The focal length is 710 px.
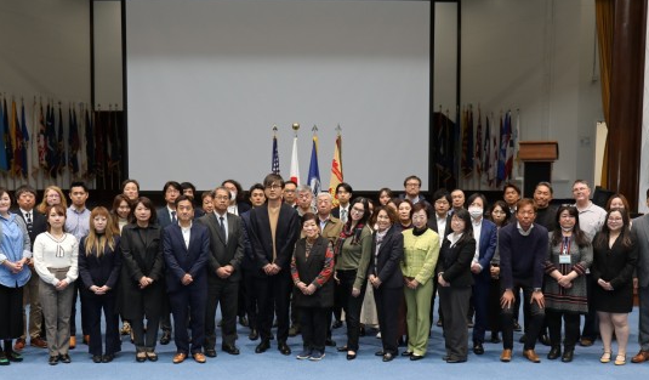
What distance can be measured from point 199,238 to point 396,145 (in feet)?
18.8

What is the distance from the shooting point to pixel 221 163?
36.1 feet

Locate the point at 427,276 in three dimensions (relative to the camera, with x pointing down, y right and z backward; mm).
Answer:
(738, 884, -6042)

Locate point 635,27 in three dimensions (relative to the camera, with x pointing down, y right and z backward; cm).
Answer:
(-214, 409, -930)

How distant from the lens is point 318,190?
920 centimetres

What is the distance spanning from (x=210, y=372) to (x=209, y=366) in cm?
17

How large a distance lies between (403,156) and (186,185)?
15.5ft

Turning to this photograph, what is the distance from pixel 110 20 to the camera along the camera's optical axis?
47.4ft

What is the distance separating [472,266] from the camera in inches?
248

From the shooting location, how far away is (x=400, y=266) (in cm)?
610

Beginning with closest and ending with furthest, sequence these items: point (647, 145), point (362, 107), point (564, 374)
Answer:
point (564, 374) → point (647, 145) → point (362, 107)

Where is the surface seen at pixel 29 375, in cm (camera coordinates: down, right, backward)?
(147, -234, -560)

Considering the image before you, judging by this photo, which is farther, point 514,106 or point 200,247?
point 514,106

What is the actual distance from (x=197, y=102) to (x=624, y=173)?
20.6 feet

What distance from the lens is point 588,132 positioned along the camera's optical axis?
13494mm

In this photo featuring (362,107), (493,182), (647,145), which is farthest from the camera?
(493,182)

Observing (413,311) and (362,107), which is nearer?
(413,311)

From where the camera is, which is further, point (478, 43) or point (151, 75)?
point (478, 43)

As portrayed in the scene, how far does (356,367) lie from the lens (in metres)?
5.86

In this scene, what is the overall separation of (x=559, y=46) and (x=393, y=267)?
30.4 ft

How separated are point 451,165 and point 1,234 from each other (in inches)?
385

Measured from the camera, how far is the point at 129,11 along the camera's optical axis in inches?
428

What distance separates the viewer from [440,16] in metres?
14.6
